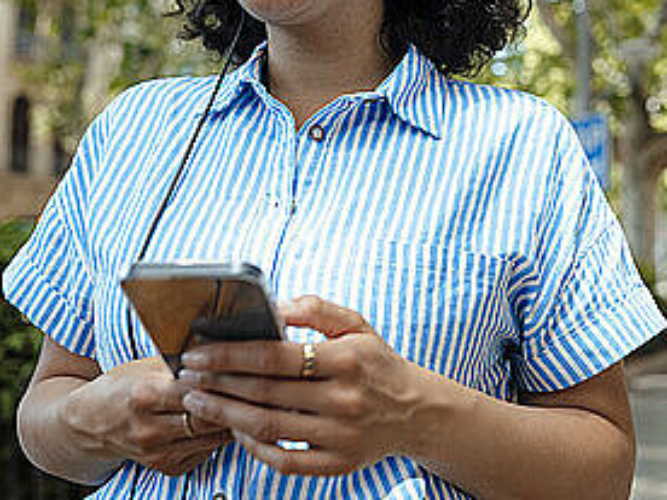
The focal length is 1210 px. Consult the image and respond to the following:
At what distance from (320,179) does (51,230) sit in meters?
0.42

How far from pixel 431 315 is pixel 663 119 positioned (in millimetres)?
25942

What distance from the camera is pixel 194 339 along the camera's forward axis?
1.14 m

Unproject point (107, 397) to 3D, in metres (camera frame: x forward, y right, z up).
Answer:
(1.36, -0.24, -0.16)

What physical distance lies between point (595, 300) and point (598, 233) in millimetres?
92

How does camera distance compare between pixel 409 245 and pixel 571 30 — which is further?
pixel 571 30

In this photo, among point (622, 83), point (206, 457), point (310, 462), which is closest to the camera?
point (310, 462)

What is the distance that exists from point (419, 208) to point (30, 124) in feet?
112

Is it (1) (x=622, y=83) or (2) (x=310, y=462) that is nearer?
(2) (x=310, y=462)

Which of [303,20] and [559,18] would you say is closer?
[303,20]

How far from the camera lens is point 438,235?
142cm

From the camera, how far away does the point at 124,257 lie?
152 centimetres

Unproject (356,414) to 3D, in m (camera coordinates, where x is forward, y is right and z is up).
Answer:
(1.16, 0.02, -0.16)

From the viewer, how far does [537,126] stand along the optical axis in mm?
1523

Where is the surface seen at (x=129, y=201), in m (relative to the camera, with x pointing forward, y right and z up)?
(1.59, -0.26, 0.06)

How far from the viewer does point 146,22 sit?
1788cm

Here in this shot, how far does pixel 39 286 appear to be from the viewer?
5.48 ft

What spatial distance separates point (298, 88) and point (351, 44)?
0.09m

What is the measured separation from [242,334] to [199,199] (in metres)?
0.47

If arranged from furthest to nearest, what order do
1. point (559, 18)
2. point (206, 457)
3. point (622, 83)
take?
point (622, 83) → point (559, 18) → point (206, 457)

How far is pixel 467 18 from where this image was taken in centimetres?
175

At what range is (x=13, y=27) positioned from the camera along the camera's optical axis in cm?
3182

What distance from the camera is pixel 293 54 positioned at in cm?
163
